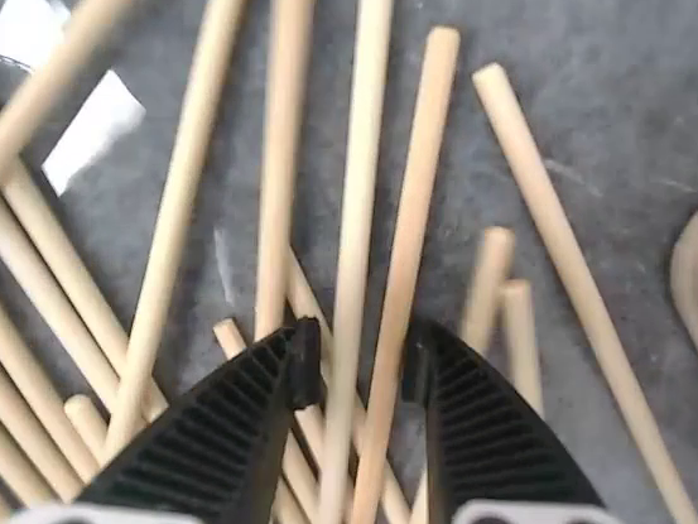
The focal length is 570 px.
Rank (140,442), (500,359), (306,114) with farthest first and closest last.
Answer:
(500,359) → (306,114) → (140,442)

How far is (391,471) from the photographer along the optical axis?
14.4 centimetres

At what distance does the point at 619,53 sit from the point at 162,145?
0.091m

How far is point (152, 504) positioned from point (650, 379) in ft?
0.368

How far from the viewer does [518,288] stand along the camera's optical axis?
0.412 feet

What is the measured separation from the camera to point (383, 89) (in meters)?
0.110

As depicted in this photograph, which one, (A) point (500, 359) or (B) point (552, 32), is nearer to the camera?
(B) point (552, 32)

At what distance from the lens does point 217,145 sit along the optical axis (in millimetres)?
115

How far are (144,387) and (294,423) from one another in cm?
3.6

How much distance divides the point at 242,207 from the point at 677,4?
0.093 m

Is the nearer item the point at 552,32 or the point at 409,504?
the point at 552,32

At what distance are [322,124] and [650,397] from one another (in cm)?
10.0

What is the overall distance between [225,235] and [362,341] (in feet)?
0.129

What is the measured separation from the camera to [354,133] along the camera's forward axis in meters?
0.111

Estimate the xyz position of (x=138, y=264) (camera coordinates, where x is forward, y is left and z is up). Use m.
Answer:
(0.124, 0.046, -0.001)

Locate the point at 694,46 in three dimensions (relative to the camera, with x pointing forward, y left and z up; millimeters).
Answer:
(109, -66, 41)

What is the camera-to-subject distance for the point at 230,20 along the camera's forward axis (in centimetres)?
10.4

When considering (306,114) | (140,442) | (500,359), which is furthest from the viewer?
(500,359)

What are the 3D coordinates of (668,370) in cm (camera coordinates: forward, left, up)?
(13.5, -7.4, -2.5)

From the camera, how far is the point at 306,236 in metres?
0.122

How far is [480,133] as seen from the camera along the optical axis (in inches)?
4.52

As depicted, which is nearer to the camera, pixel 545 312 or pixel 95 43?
pixel 95 43

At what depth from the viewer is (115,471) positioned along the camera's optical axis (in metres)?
0.086
